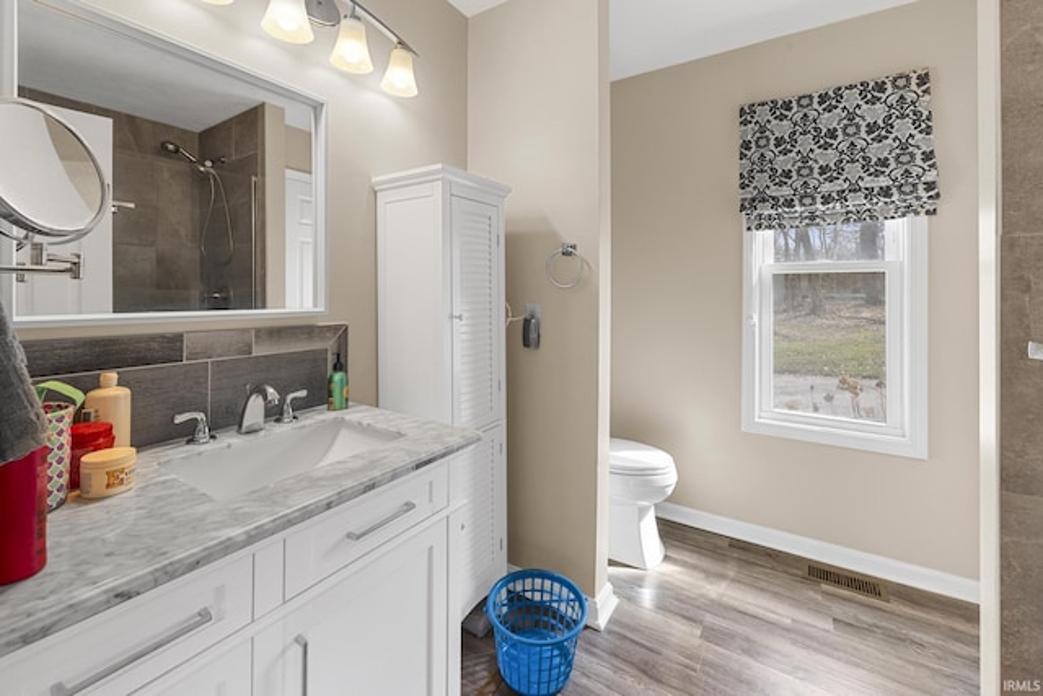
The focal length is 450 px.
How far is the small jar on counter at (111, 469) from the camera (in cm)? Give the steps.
Edge pixels: (79, 473), (134, 473)
Actual span: about 9.9 cm
Span in pixels = 134 - 79 = 55 px
Distance from the camera = focal length * actual span / span in pixels = 450 * 9.9 / 55 = 81.0 cm
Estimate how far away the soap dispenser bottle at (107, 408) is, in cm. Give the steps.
Edge pixels: (115, 371), (115, 446)
Actual span: about 16.2 cm
Span in pixels = 446 - 371 = 75 px
Distance from the camera = focal length * actual span / span in pixels = 450 * 16.2 / 75 = 97.2 cm
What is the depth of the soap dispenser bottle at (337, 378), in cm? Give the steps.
Edge pixels: (337, 353), (338, 410)
Actual span: about 19.0 cm
Span in pixels = sqrt((338 - 337)^2 + (410 - 353)^2) = 57 px
Distance from the camera = focal length * actual span / span in pixels = 450 * 19.0 / 57 = 150.0 cm
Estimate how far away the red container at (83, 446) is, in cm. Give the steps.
Edge pixels: (79, 422), (77, 489)
Actual span: about 12.8 cm
Span in pixels = sqrt((79 - 77)^2 + (489 - 422)^2) = 67 px
Distance from the camera = focal length * actual span / span in pixels = 450 * 12.8 / 67 = 86.0 cm
